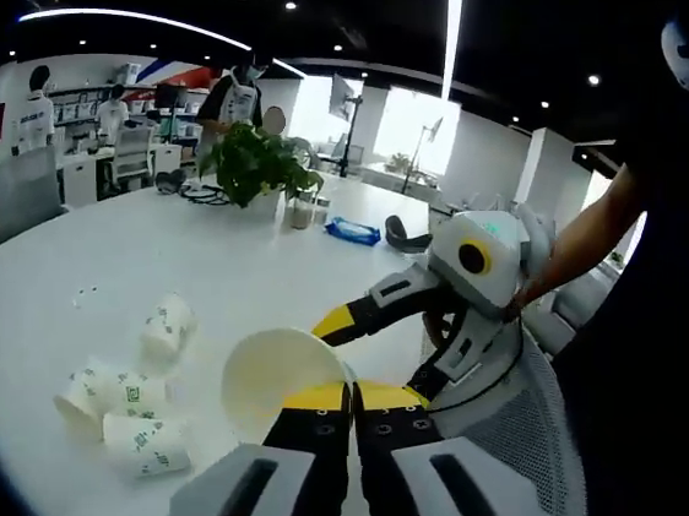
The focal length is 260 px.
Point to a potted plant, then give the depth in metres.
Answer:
(258, 164), 0.656 metres

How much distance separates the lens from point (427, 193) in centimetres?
315.7

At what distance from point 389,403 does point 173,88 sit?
4.355m

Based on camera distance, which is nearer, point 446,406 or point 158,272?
point 446,406

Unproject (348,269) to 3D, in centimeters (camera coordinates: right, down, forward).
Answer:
(1.1, 2.8, 65.0)

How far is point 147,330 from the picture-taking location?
257 mm

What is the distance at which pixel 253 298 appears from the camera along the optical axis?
460 mm

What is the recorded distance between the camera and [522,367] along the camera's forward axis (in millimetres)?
235

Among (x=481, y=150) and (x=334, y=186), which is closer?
(x=334, y=186)

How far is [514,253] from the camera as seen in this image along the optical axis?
0.140m

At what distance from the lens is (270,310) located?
1.453ft

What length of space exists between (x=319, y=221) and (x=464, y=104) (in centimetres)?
538.7

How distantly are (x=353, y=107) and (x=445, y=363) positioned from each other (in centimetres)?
251.6

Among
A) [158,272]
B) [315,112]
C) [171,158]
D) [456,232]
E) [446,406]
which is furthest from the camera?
[315,112]

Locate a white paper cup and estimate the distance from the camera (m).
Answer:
[272,383], 0.125 m

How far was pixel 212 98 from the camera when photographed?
1.199 meters

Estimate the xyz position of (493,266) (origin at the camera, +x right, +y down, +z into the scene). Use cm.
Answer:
(9.9, 0.6, 15.2)

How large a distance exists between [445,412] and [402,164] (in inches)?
164.07

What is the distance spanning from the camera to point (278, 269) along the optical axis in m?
0.576

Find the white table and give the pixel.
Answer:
(98, 272)
